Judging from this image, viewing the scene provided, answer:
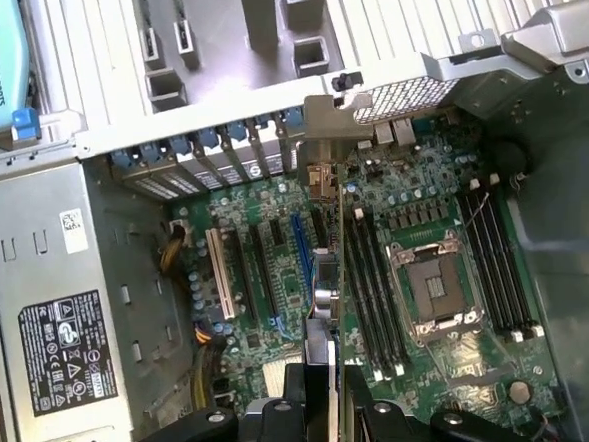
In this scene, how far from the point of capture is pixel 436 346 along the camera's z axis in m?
0.370

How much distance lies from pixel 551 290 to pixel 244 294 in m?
0.281

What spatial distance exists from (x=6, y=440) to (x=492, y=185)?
42.2 centimetres

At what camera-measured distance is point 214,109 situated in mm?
242

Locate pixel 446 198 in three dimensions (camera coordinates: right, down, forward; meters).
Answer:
(0.149, -0.022, 0.387)

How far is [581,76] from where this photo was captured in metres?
0.246

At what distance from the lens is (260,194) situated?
391 millimetres

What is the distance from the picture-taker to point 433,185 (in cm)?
38.7

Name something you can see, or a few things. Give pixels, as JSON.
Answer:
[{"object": "gpu", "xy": [321, 319]}]

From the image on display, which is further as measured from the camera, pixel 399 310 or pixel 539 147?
pixel 399 310

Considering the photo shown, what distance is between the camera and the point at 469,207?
0.386 m

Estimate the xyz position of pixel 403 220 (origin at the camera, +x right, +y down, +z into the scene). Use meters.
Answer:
(0.105, 0.000, 0.380)

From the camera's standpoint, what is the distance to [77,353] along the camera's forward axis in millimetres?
229

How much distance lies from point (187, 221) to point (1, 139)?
0.213m

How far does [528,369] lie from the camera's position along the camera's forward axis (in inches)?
14.48

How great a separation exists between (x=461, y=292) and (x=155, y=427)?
288mm

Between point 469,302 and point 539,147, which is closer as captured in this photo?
point 539,147

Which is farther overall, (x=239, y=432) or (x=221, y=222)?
(x=221, y=222)
